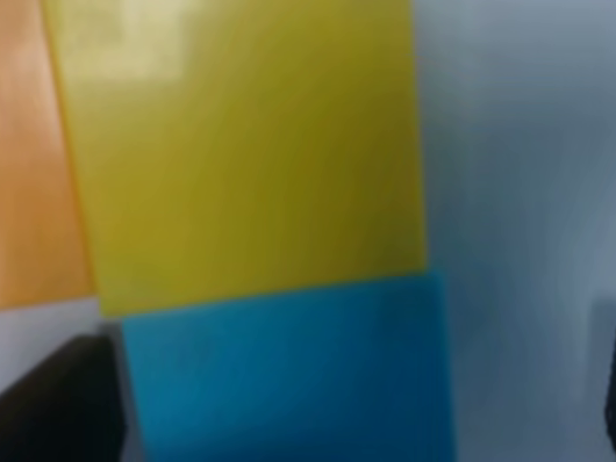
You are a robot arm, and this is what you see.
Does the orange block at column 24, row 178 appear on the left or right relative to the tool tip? left
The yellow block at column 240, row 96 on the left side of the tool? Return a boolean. true
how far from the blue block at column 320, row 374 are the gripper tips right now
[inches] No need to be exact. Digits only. 1
